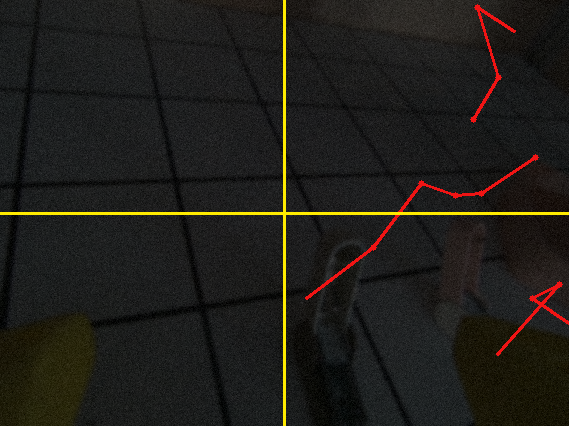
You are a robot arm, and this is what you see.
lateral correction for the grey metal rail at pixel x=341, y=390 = right
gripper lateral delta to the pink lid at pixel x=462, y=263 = right 4.7in
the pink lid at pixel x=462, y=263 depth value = 9.5in
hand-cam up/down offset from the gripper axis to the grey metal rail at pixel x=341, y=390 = down 4.3in
